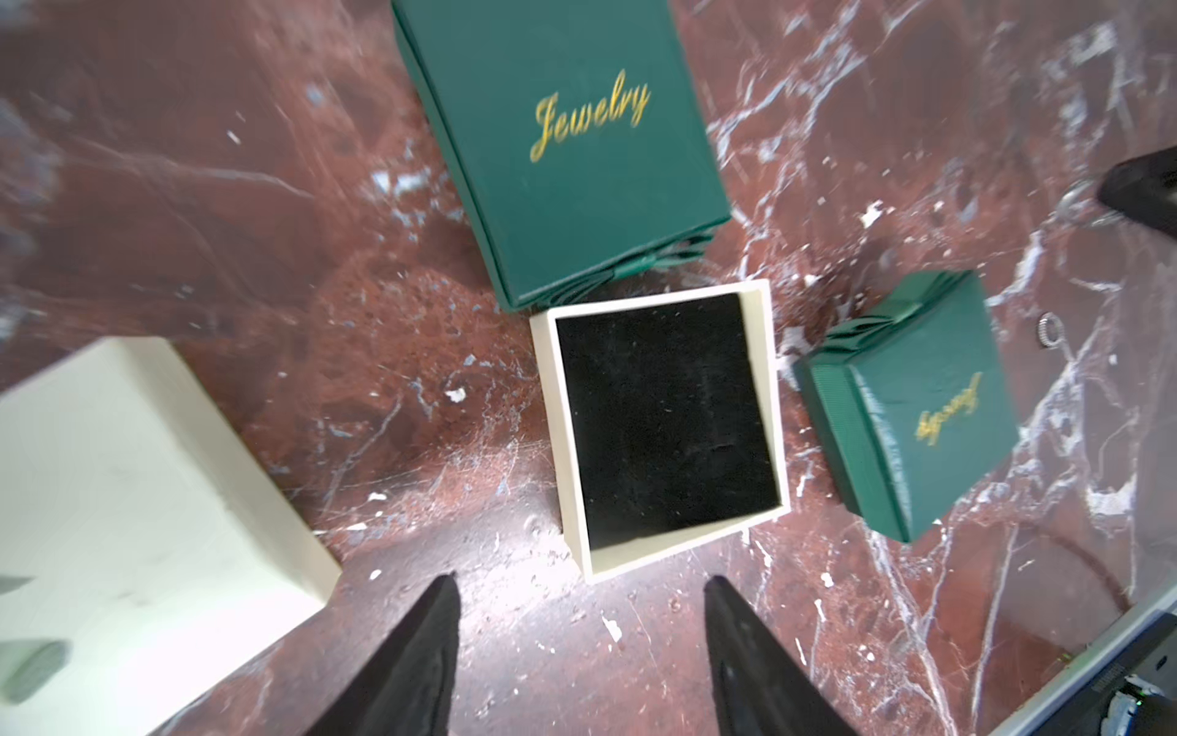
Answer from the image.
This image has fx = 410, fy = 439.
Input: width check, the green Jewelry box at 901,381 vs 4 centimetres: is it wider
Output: Yes
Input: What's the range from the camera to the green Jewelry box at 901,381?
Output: Close to 17.1 centimetres.
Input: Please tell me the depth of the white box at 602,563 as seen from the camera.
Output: 14.1 centimetres, roughly.
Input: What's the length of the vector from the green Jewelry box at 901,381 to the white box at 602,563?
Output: Approximately 14.1 centimetres.
